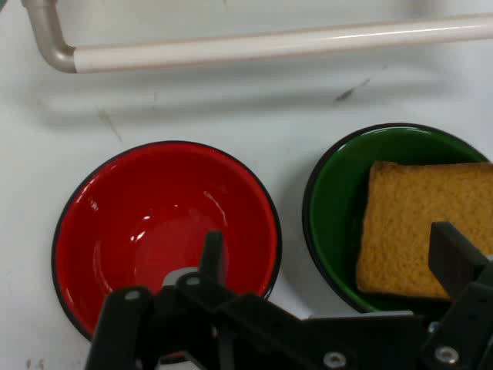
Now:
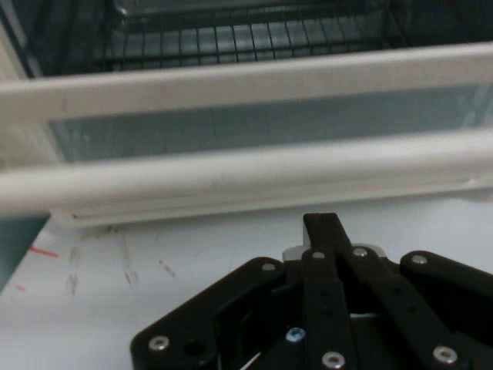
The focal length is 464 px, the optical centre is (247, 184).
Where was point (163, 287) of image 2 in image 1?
out of view
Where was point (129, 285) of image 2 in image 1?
out of view
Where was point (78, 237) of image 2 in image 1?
out of view
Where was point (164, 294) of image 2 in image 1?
out of view
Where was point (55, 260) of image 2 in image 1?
out of view
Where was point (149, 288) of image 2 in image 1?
out of view
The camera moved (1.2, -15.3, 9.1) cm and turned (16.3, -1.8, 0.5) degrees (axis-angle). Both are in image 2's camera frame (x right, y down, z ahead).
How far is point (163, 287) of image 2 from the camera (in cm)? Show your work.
Match in image 1: out of view, so can't triangulate
Depth ≈ 42.7 cm
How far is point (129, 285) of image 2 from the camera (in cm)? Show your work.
Match in image 1: out of view, so can't triangulate
Depth ≈ 43.0 cm
